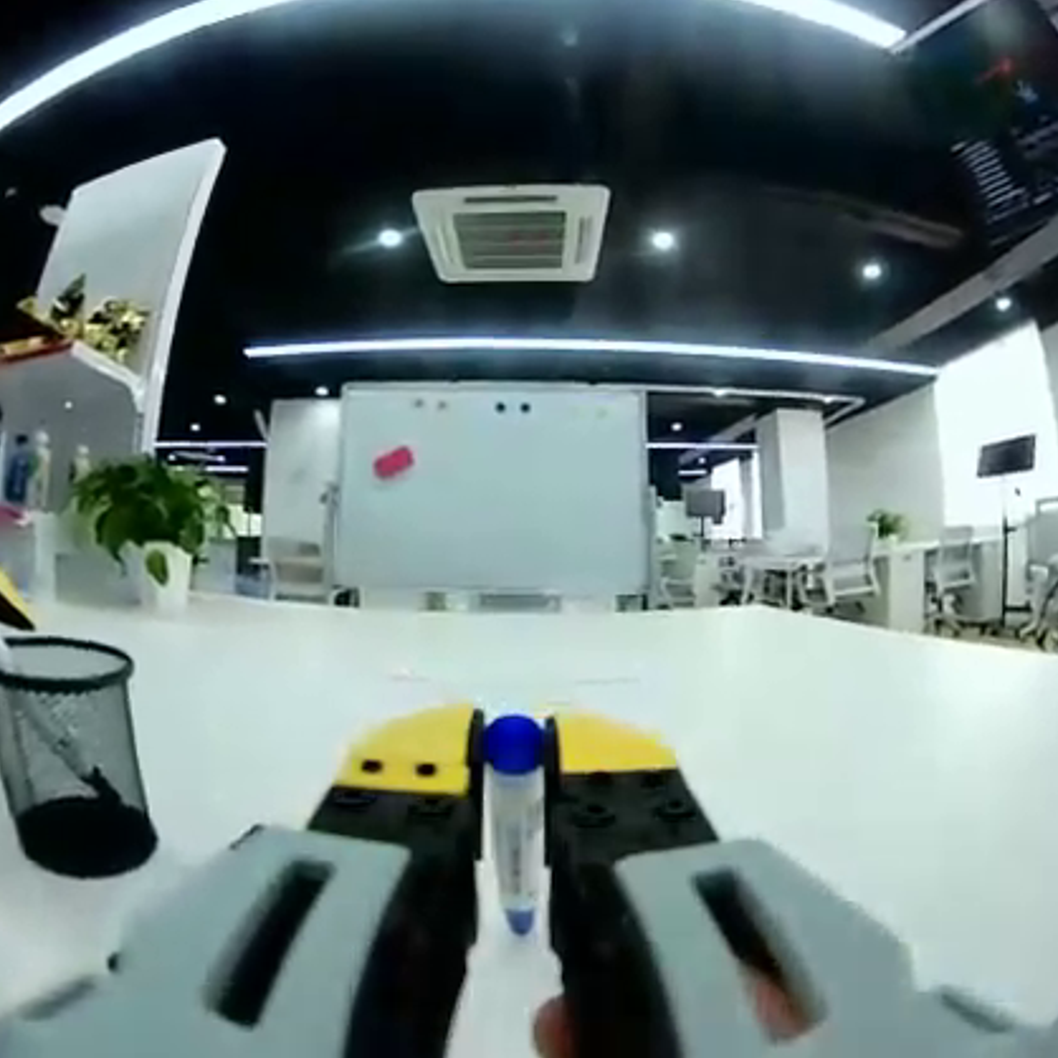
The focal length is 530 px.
> Of the whiteboard at pixel 494,484 and the potted plant at pixel 155,512, which lies nearer to the camera?
The potted plant
> From this photo, how wide is the whiteboard at pixel 494,484 in cm?
59.3 centimetres
> Longest side of the whiteboard at pixel 494,484 — how long in cm?
89.5 centimetres
